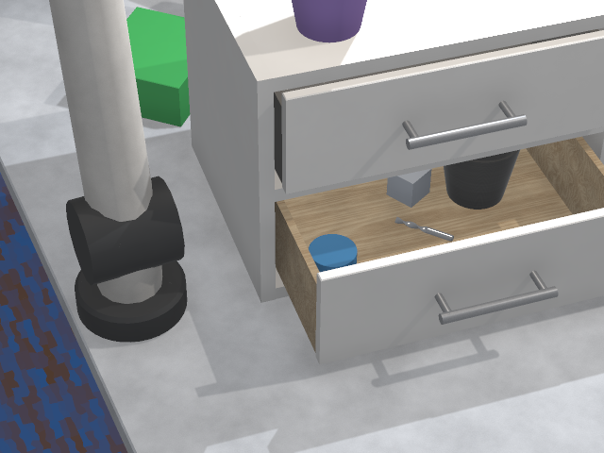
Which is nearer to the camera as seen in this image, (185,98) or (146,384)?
(146,384)

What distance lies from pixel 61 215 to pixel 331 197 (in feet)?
0.98

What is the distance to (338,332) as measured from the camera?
1426 mm

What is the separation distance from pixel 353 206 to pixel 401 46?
27.8 centimetres

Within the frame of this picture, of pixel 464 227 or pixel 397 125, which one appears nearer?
pixel 397 125

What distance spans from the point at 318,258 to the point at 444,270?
0.16 m

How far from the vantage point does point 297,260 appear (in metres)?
1.45

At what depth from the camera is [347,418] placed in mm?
1420

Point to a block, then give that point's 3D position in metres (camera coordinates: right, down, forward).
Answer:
(410, 187), at (0.117, -0.042, 1.604)

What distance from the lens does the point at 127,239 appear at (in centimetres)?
142.1

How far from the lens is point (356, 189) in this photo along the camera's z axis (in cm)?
164.4

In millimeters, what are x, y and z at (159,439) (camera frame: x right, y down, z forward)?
(-135, 201, 1400)

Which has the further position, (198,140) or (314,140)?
(198,140)

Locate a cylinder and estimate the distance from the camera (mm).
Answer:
[332, 252], 1529 mm

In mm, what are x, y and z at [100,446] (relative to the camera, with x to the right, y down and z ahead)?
(-332, 363, 2437)

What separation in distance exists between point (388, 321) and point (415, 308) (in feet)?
0.10

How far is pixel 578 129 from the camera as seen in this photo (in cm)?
150.5

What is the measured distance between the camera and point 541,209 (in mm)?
1621

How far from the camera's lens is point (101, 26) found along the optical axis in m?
1.32
